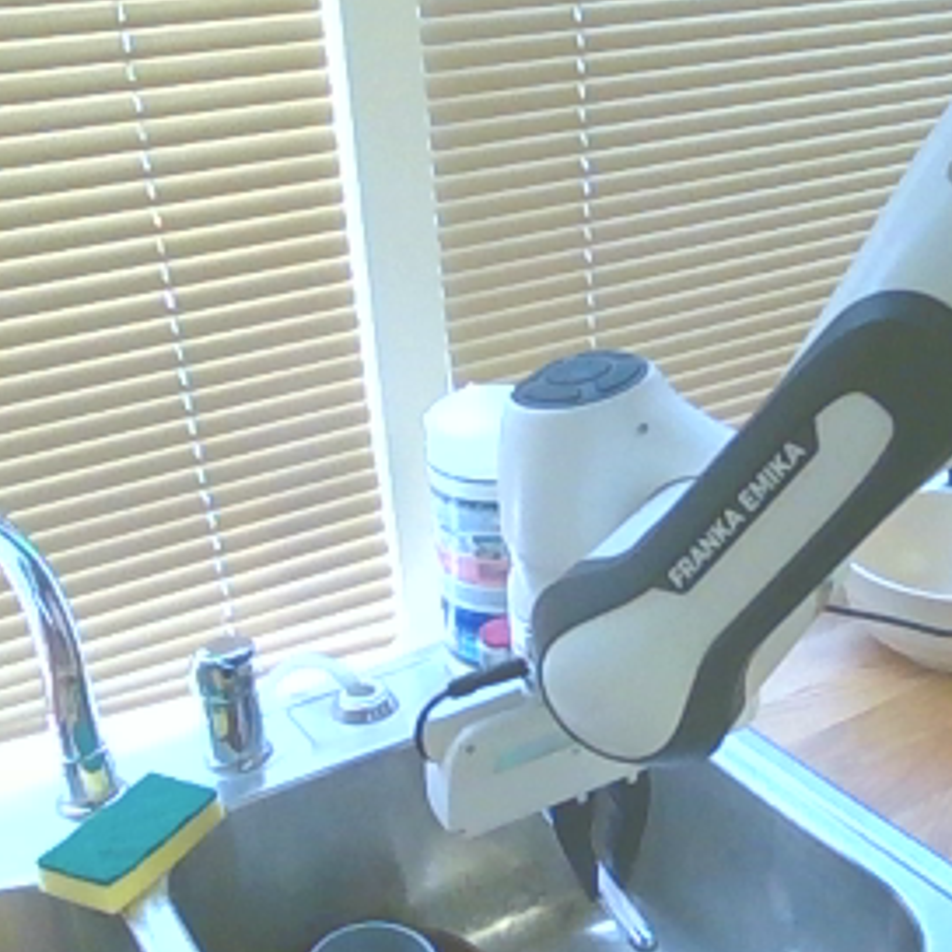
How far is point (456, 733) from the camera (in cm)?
71.9
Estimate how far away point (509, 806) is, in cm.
75.7
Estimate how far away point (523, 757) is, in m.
0.745
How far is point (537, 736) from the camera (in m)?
0.746
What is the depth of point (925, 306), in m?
0.467
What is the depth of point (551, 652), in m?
0.585
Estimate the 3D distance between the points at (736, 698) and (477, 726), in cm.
19.2
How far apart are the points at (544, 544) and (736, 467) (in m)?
0.180
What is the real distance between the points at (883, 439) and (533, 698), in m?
0.307
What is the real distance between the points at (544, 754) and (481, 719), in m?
0.050
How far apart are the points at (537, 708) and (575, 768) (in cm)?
5.5
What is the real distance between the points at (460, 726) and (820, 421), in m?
0.307
